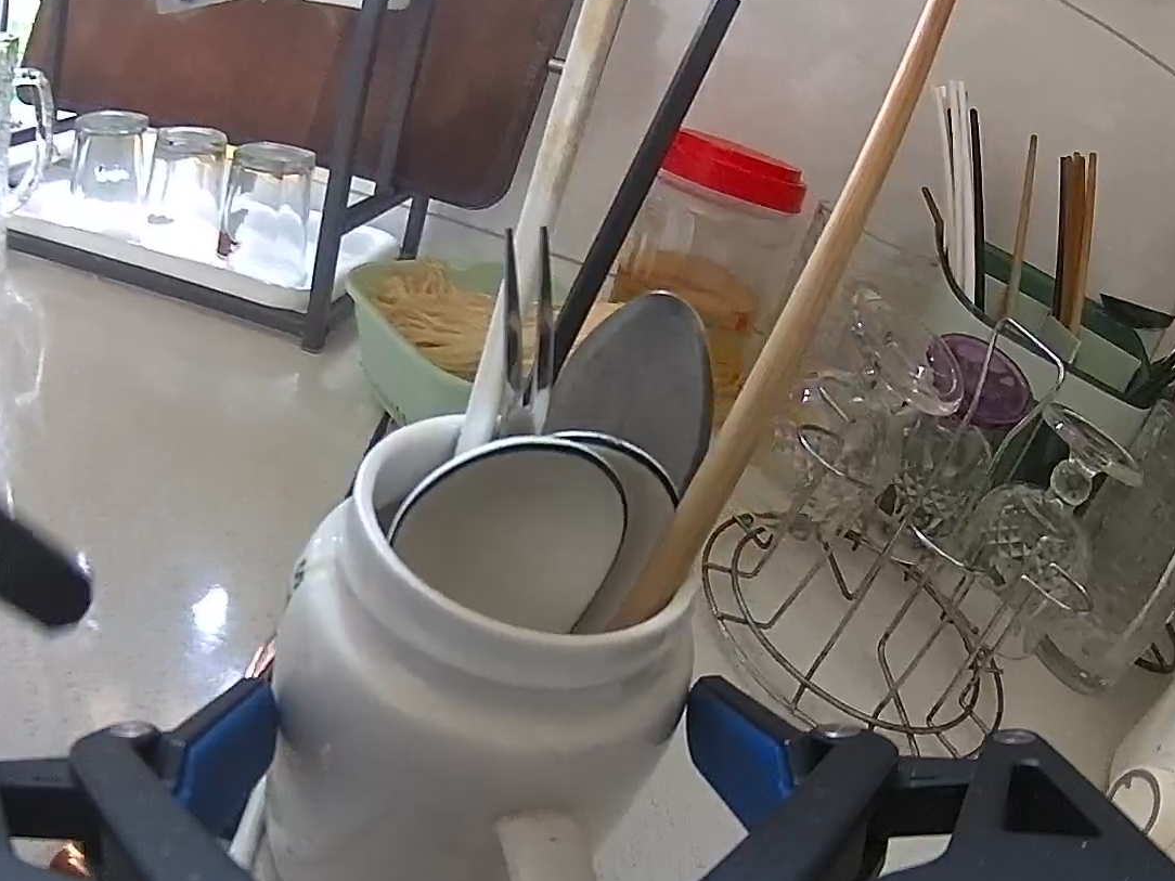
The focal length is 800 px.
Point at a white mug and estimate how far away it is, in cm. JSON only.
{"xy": [456, 759], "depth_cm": 10.6}
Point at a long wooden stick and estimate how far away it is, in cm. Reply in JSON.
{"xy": [746, 426], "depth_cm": 11.8}
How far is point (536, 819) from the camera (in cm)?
11.0
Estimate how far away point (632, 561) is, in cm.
12.1
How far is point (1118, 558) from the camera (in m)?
0.288
